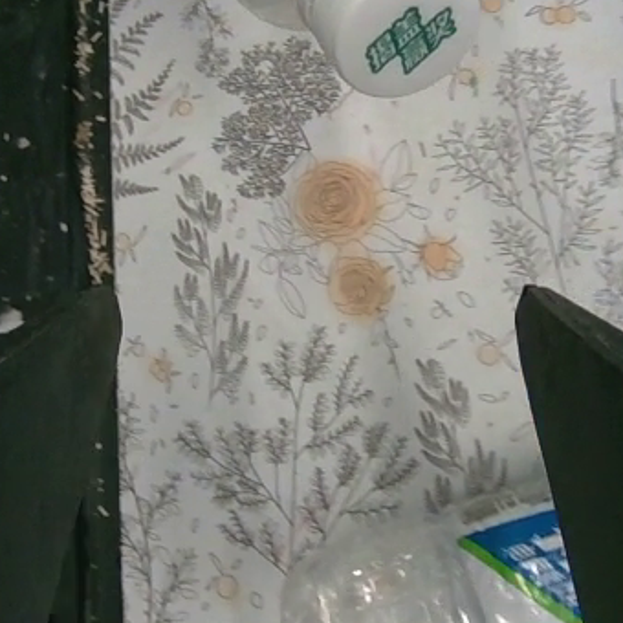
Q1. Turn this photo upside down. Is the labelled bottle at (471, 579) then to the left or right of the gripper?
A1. Left.

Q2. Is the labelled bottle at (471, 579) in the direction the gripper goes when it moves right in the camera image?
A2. Yes.

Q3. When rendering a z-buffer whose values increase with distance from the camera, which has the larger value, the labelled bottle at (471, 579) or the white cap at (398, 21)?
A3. The labelled bottle.

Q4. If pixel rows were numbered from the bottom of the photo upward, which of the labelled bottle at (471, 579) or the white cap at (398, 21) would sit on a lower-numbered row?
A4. The labelled bottle.

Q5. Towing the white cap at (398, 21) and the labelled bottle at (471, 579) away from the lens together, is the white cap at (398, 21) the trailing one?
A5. Yes.

